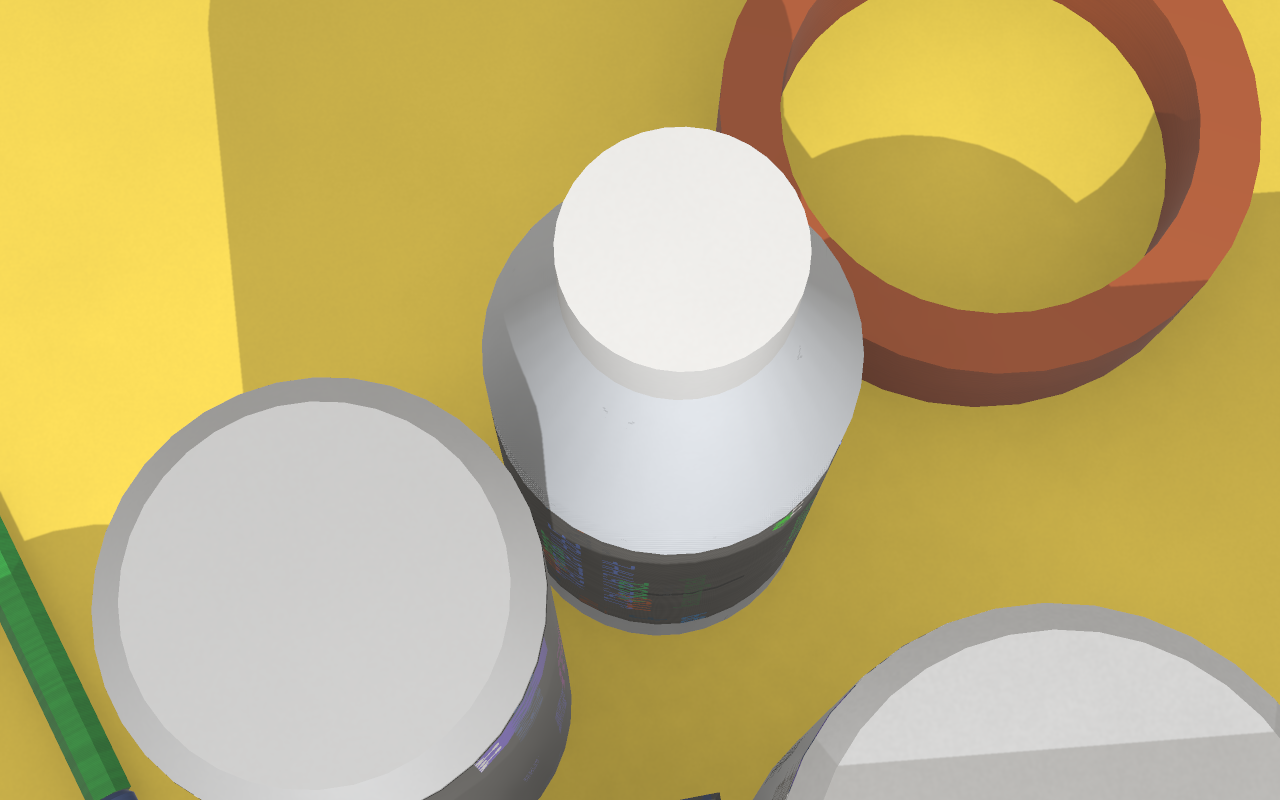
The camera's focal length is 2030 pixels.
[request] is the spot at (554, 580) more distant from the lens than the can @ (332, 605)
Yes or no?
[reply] yes
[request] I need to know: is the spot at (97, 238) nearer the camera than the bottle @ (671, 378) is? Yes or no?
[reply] no
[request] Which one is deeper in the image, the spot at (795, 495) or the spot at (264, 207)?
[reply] the spot at (264, 207)
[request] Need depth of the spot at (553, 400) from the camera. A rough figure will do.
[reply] about 260mm
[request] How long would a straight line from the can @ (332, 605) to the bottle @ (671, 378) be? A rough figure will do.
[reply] about 47mm
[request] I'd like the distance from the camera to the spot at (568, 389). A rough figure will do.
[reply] about 256mm
